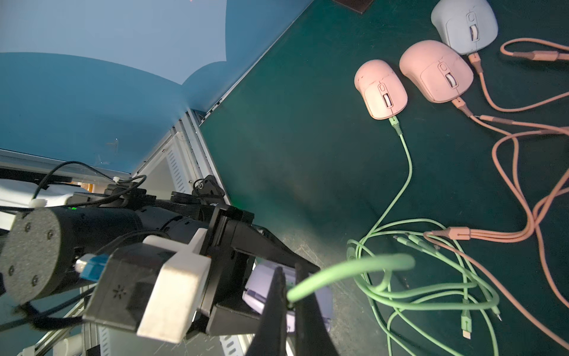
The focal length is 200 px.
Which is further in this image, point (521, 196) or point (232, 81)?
point (232, 81)

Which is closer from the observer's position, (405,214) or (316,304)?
(316,304)

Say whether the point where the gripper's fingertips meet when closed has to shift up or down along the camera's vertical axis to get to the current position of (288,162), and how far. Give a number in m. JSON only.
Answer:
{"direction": "up", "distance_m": 0.061}

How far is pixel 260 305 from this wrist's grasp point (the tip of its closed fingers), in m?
0.07

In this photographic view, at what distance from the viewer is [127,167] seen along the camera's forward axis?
0.61 meters

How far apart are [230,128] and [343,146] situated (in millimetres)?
278

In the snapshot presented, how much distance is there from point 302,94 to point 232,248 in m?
0.33

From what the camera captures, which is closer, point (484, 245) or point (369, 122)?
point (484, 245)

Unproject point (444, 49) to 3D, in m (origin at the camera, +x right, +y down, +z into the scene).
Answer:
(0.236, -0.162, 0.293)

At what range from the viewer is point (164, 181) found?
1.781ft

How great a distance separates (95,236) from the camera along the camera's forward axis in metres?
0.15

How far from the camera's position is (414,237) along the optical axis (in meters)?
0.28

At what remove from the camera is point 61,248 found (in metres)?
0.13

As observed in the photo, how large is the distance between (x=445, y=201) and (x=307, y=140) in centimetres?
23.3

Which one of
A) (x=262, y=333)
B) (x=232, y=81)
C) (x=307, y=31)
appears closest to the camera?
(x=262, y=333)

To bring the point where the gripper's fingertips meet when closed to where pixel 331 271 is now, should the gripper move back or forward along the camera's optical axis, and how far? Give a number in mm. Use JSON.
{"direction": "back", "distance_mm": 23}

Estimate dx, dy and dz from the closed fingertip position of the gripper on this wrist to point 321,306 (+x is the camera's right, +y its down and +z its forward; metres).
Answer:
(0.026, 0.044, 0.050)

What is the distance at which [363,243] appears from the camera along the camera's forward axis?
0.30m

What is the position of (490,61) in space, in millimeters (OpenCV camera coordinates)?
(304, -145, 292)

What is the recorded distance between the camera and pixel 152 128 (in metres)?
0.56

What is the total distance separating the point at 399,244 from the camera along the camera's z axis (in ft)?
0.95

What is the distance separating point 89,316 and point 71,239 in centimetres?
6.7

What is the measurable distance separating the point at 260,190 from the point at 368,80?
269mm

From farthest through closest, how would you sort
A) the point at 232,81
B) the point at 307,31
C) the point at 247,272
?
the point at 232,81, the point at 307,31, the point at 247,272

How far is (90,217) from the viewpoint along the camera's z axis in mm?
155

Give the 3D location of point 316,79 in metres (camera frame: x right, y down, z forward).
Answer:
(0.066, -0.170, 0.412)

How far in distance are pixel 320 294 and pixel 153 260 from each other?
114 mm
